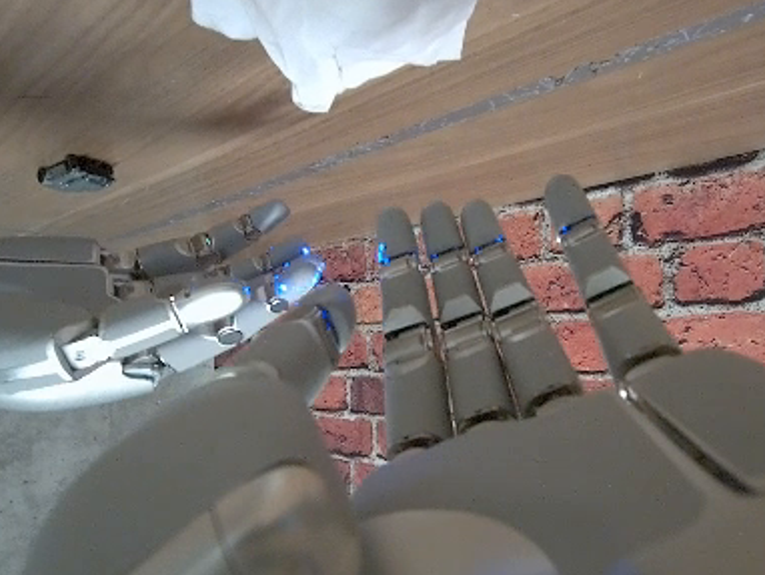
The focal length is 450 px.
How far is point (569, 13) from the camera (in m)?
0.23
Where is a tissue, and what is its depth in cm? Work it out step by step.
Position in the image: (337, 15)
Edge pixels: (213, 32), (465, 32)
Size in pixels = 465 - 213 = 252 px
Actual size ≈ 12.3 cm
Depth = focal length · actual size / size in pixels = 450 · 12.3 / 252 = 22.0 cm
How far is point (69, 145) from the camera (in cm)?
32.4
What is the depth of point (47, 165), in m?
0.36
